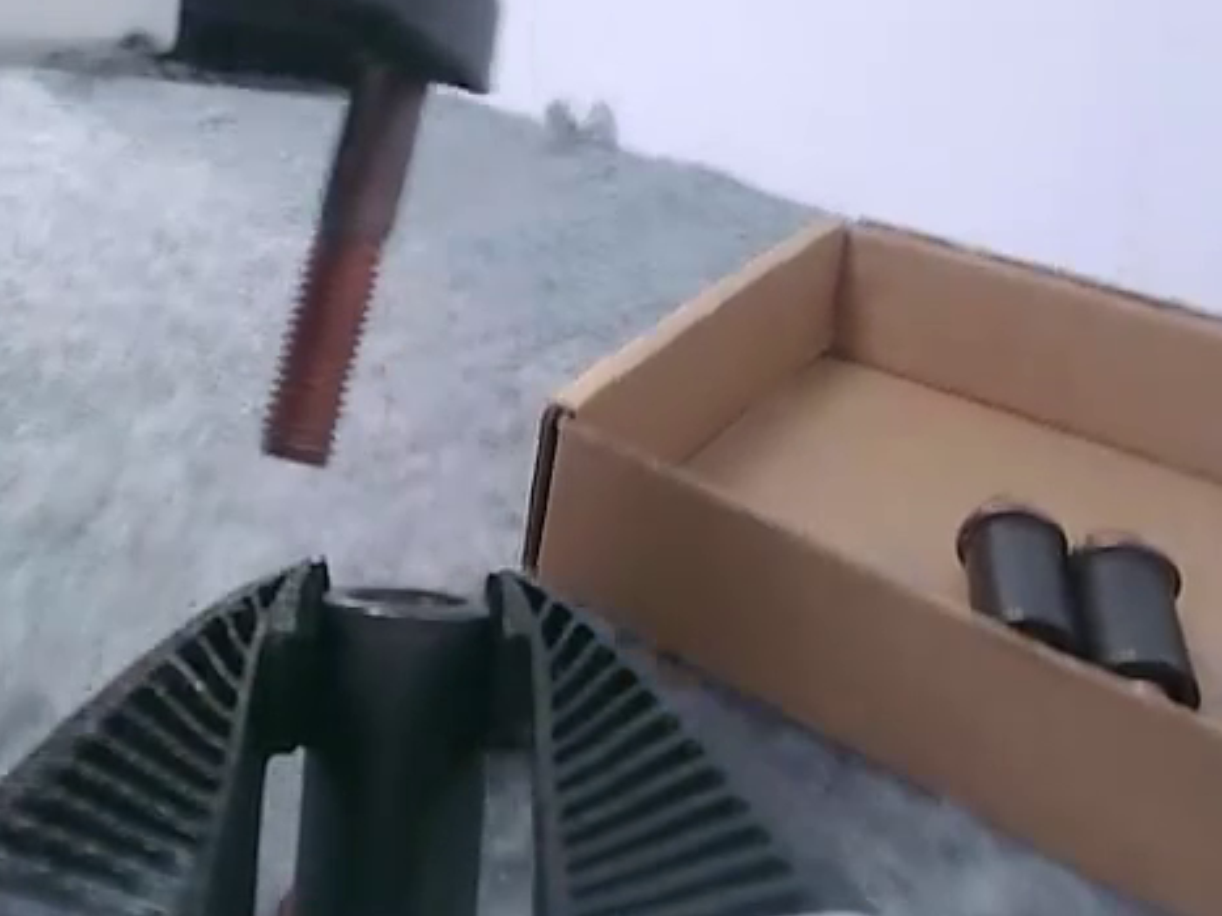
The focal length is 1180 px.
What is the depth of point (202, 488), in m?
0.273
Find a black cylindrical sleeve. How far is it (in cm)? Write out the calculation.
Location: (396, 749)
Edges: (304, 778), (484, 794)
Size in the image = √((484 − 304)² + (794 − 778)²) = 181 px
Physical size ≈ 1.8 cm
Distance = focal length × physical size / size in the image = 1180 × 1.8 / 181 = 11.7 cm
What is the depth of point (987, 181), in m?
0.440
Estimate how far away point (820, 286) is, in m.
0.330
